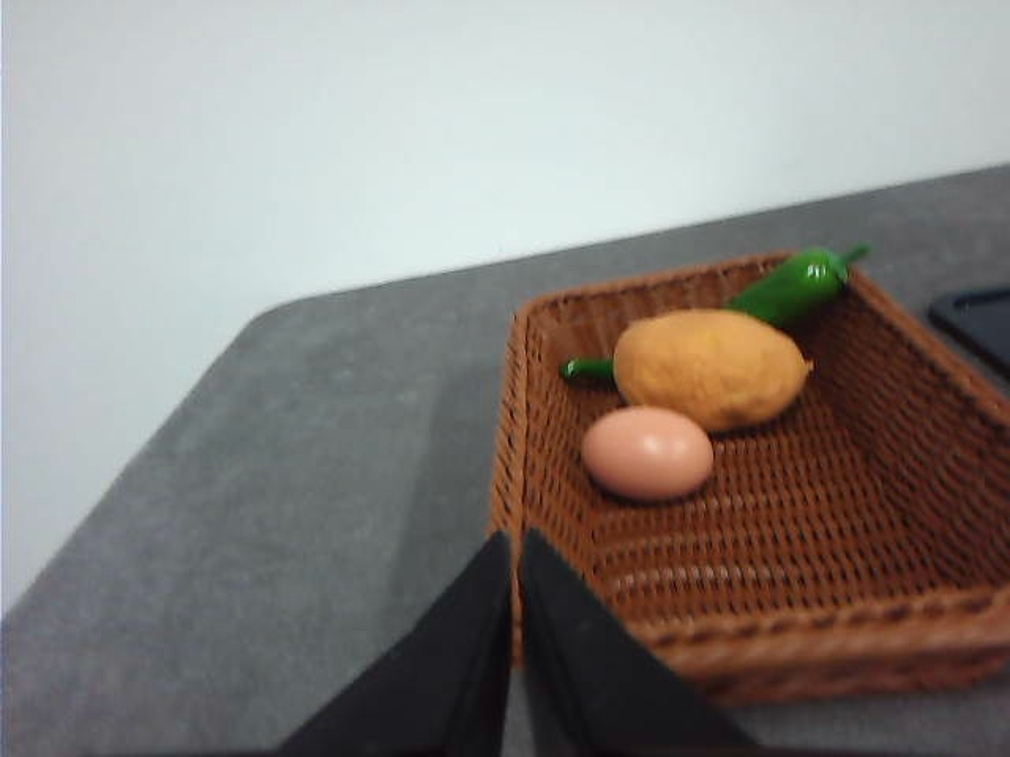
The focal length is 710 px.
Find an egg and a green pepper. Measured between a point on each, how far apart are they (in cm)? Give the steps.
Egg: pixel (643, 453), depth ≈ 31.4 cm
Green pepper: pixel (808, 279), depth ≈ 38.1 cm
Difference in the image plane ≈ 13.1 cm
Depth difference = 38.1 − 31.4 = 6.7 cm
Straight-line distance = √(difference in the image plane² + depth difference²) = √(13.1² + 6.7²) = 14.7 cm
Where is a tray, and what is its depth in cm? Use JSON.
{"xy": [837, 563], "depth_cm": 28.3}
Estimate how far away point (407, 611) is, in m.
0.317
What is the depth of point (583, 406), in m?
0.418
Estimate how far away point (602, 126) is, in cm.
67.7
